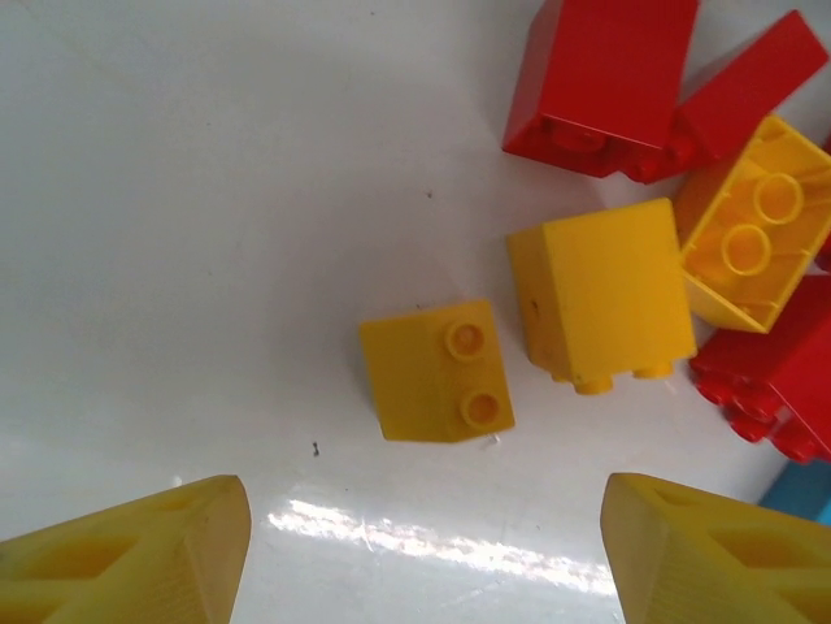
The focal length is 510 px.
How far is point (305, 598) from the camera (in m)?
0.146
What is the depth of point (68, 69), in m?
0.133
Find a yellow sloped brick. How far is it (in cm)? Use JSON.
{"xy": [435, 371], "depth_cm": 11.8}
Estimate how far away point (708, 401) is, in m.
0.155
